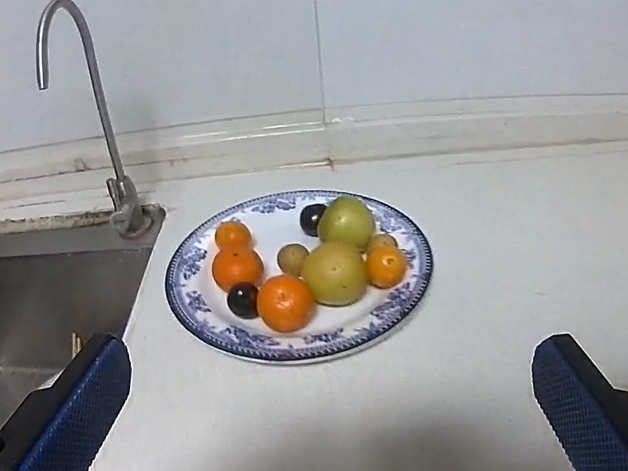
(1) I'm curious how wide the small orange at (x=286, y=302) is.
Solution: About 4.1 cm across.
(2) Estimate the distance from the camera to the plate at (x=338, y=331).
Solution: I'd say 33.4 cm.
(3) How far are the plate at (x=338, y=331) and the small orange at (x=286, y=302) from each other?
Solution: Around 4.2 cm, point to point.
(4) Say the depth of the small orange at (x=286, y=302).
Solution: Around 33.3 cm.
